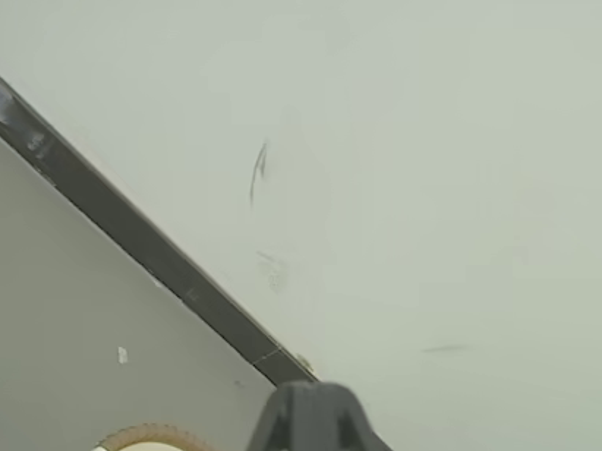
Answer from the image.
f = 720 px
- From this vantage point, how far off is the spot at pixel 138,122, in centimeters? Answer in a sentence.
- The spot at pixel 138,122 appears at a camera distance of 64.7 cm.
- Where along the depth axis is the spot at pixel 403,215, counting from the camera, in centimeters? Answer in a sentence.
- From where the picture was taken, the spot at pixel 403,215 is about 63.4 cm away.
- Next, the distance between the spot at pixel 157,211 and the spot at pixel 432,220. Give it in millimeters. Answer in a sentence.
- The 3D distance between the spot at pixel 157,211 and the spot at pixel 432,220 comes to 258 mm.
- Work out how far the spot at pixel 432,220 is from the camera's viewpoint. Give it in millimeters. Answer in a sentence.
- The spot at pixel 432,220 sits 631 mm from the camera.
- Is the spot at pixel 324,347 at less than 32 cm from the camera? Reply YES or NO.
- NO
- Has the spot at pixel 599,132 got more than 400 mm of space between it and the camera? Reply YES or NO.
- YES
